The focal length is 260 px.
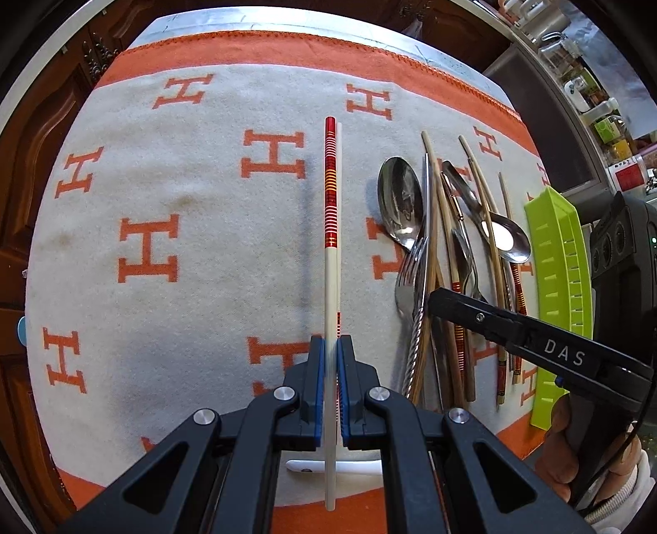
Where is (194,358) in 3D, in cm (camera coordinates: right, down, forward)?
(-8.0, 5.3, 13.2)

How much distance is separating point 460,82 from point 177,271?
438mm

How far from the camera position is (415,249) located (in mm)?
182

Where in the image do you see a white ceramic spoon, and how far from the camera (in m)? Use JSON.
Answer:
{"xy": [352, 466], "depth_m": 0.129}

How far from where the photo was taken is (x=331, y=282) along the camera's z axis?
0.127 metres

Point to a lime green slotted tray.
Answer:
(560,268)

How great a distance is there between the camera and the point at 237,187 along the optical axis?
15.9 centimetres

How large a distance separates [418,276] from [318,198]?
89mm

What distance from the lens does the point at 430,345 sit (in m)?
0.175

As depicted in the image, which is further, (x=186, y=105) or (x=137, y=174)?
(x=186, y=105)

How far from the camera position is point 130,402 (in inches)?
4.37

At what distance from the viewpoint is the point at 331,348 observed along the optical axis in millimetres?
115

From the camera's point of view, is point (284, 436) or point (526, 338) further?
point (526, 338)

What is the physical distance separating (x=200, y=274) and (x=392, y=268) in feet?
0.419

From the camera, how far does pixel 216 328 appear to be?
13.9cm

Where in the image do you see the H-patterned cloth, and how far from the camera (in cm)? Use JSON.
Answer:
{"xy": [180, 297], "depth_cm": 13.6}

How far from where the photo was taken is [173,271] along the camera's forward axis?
0.138 m

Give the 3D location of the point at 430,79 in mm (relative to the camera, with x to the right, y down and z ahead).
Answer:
(135, -250, 255)

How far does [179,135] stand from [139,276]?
11.0 cm
